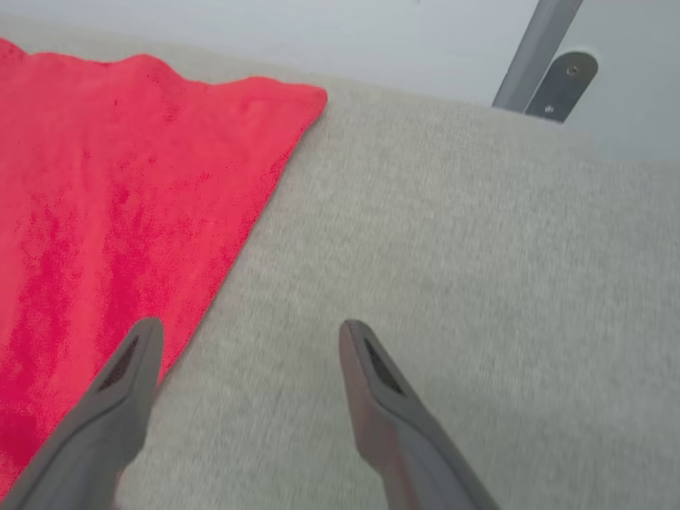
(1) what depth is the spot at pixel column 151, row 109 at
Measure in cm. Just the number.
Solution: 31.0
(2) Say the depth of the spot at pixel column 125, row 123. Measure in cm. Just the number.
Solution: 29.8
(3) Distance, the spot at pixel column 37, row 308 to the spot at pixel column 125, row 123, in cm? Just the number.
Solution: 14.8
